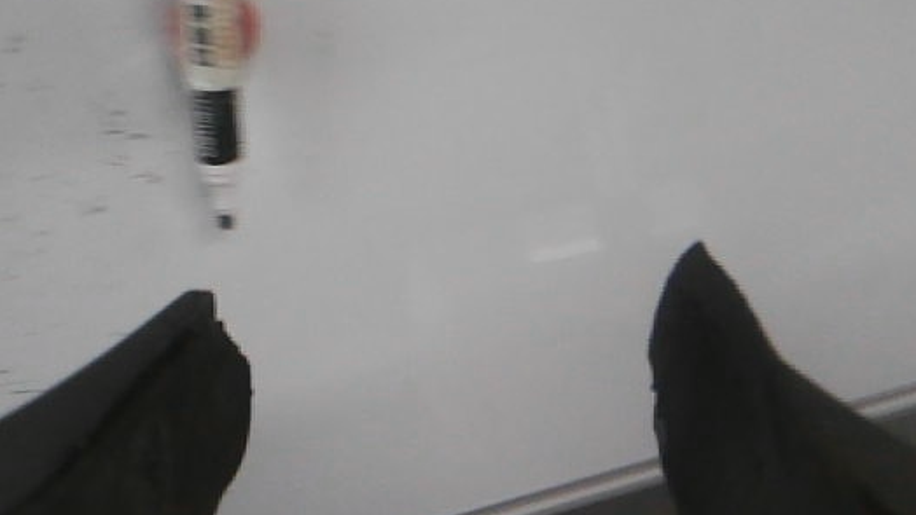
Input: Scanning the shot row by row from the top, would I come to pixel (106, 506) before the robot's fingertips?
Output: no
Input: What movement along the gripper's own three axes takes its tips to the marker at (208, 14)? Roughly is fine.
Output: left: 72 mm, up: 20 mm and forward: 173 mm
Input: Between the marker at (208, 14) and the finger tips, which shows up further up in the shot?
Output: the marker at (208, 14)
